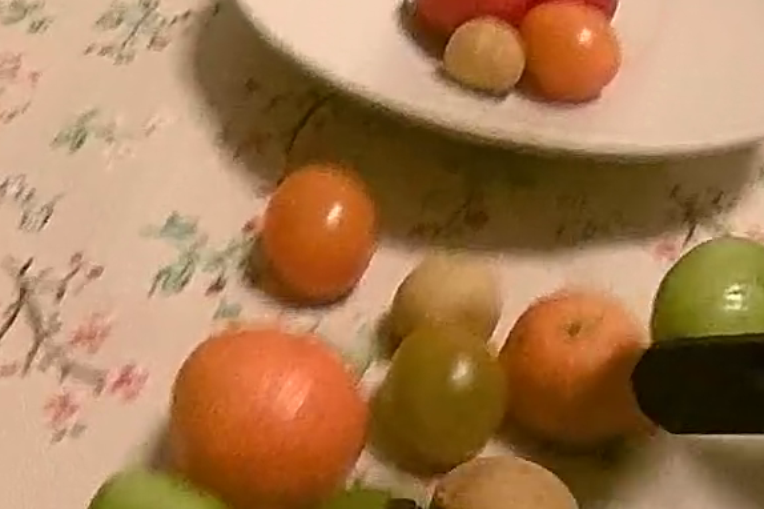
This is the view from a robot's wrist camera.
**Question:** After rotating the image a quarter turn to the left, would the orange-red tomato at pixel 320,216 sit above or below the pale tan fruit at pixel 453,288? Answer in JSON.
**Answer:** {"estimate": "below"}

**Question:** Which would be the incorrect pick if the instruction was 'take the one on the left in this view', the pale tan fruit at pixel 453,288 or the orange-red tomato at pixel 320,216? Answer in JSON.
**Answer:** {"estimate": "the pale tan fruit"}

**Question:** Once the photo is flipped top to bottom, which side of the frame holds the white paper plate at pixel 719,48, right or left? Answer in JSON.
**Answer:** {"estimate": "right"}

